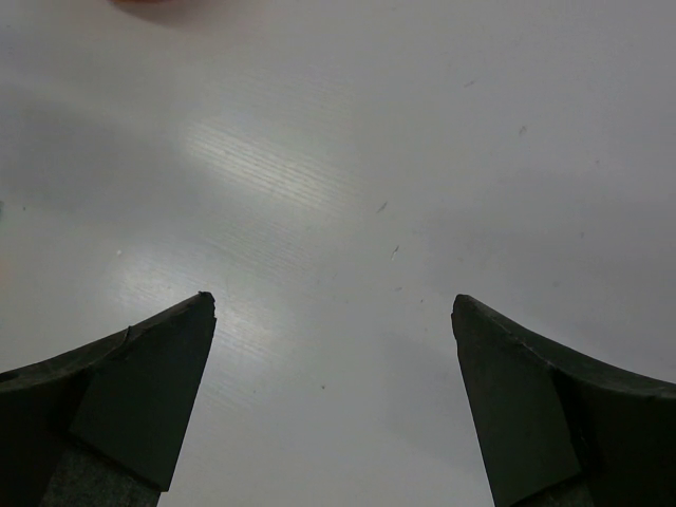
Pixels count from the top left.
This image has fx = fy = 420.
Question: How far into the scene is the point at x=39, y=452, counting from the camera (cm)?
Answer: 6.7cm

Question: Distance from camera to the point at x=605, y=300: does it exceed 70cm?
Answer: No

Question: Depth of the point at x=404, y=82 from the viewer (cm)?
Answer: 32.6cm

Question: What's the z-distance of the point at x=285, y=423 from the camera (cm)?
Answer: 33.7cm

Question: depth check: the point at x=637, y=187 beyond the point at x=251, y=125?
Answer: No

Question: Quick one: depth of the point at x=340, y=68 (cm)?
Answer: 33.4cm

